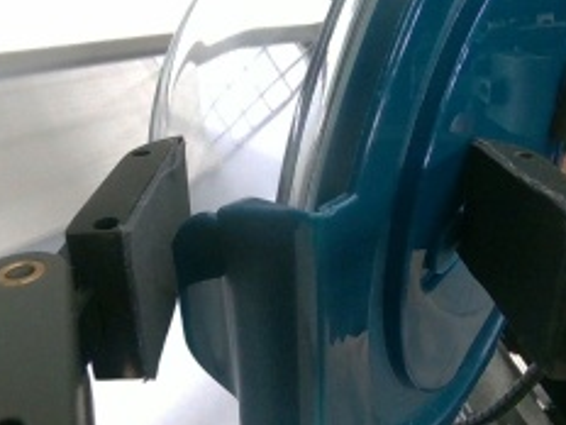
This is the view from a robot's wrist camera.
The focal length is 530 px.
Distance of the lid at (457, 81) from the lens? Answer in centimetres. 9.4
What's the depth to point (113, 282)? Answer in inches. 3.0
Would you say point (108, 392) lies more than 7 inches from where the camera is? yep
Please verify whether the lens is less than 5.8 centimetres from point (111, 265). nope
